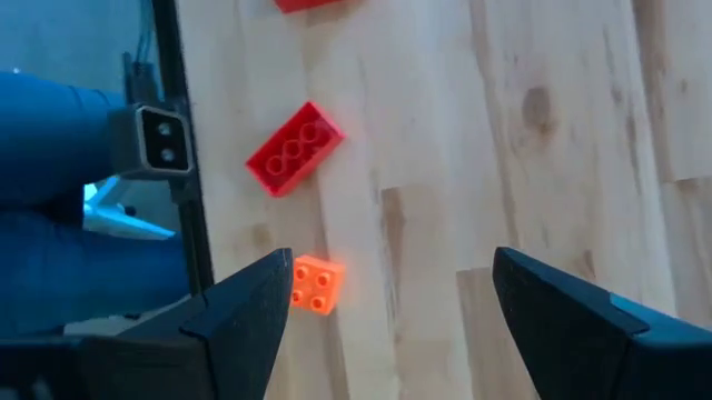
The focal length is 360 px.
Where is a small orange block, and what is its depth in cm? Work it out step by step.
Location: (315, 285)
Edges: (310, 310), (320, 259)
Size in the image = √((320 - 310)² + (310 - 259)²) = 52 px
Actual size ≈ 3.5 cm
Depth = focal length · actual size / size in the image = 360 · 3.5 / 52 = 24.2 cm
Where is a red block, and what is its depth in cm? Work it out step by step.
Location: (296, 147)
Edges: (261, 183), (329, 117)
Size in the image = √((329 - 261)² + (183 - 117)²) = 95 px
Actual size ≈ 6.5 cm
Depth = focal length · actual size / size in the image = 360 · 6.5 / 95 = 24.6 cm
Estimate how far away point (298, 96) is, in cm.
26.4
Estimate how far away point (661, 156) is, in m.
0.225
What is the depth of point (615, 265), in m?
0.230
